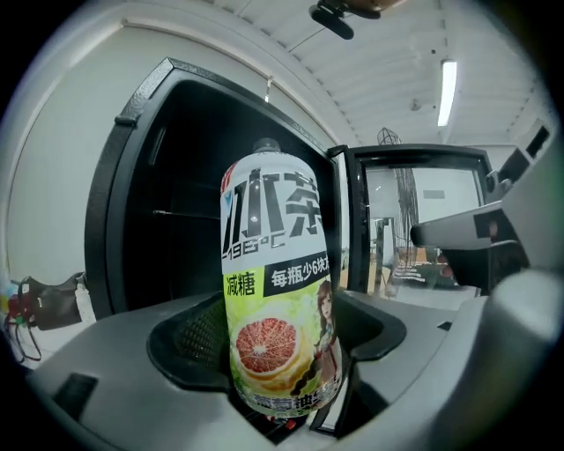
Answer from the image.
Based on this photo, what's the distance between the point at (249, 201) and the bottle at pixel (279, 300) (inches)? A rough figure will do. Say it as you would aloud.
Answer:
Two inches.
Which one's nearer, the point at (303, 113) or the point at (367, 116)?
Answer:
The point at (303, 113).
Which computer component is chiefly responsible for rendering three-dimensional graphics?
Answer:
The graphics processing unit (GPU)
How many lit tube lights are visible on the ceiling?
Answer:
There is one lit tube light visible on the ceiling.
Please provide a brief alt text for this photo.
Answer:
Gripper holding a labelled drink bottle
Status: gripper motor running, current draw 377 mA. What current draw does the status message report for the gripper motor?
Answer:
The reported current draw is 377 mA.
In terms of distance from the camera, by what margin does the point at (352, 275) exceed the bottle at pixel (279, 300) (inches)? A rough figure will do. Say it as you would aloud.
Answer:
Eight inches.
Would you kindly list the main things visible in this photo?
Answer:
The photo shows a labelled drink bottle, parts of a gripper, an open black cabinet or appliance, a dark bag and a ceiling light.
